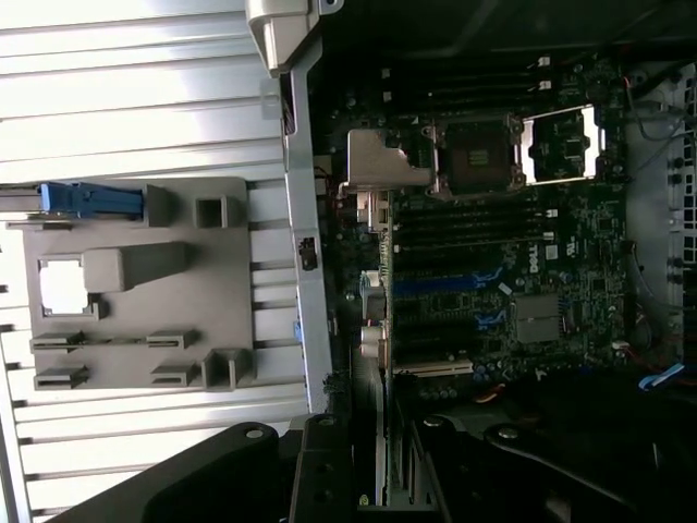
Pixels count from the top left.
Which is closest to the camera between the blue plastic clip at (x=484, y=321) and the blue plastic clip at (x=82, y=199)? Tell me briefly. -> That's the blue plastic clip at (x=82, y=199).
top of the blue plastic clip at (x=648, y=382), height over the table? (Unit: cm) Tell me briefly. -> Its top is 10.9 cm up.
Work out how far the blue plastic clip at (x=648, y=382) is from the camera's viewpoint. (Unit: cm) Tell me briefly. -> It's roughly 33.0 cm from the lens.
